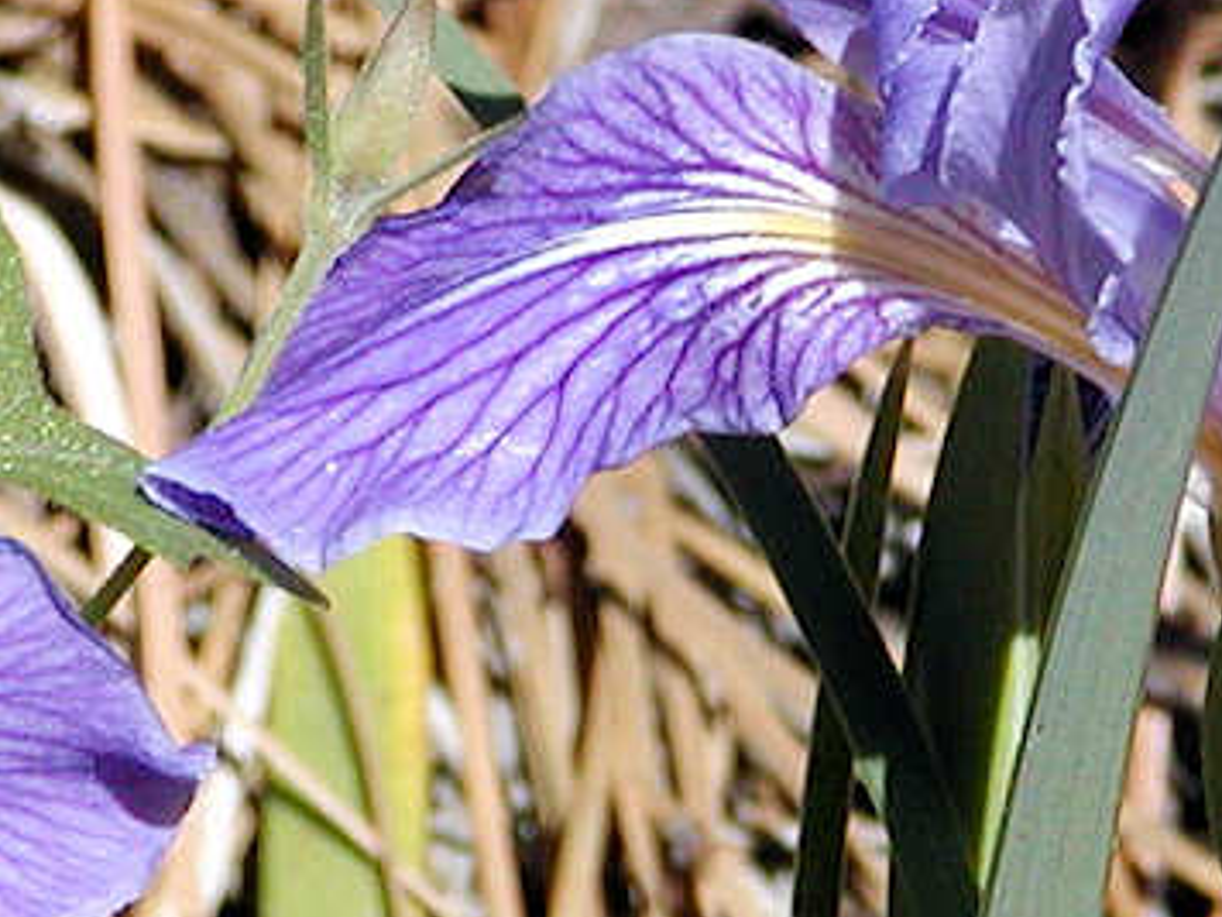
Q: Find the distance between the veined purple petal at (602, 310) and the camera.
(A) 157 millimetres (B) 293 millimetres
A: (B)
